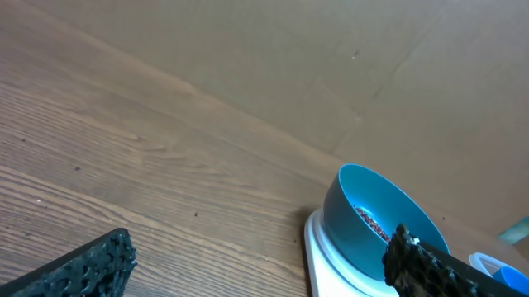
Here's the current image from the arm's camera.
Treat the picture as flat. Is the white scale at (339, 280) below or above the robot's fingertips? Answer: below
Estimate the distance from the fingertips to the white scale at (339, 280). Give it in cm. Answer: 26.4
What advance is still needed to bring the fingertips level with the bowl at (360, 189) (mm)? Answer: 281
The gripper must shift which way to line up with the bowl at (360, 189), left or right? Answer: right
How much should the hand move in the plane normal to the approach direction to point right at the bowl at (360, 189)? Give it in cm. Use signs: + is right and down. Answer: (15.0, 17.1)
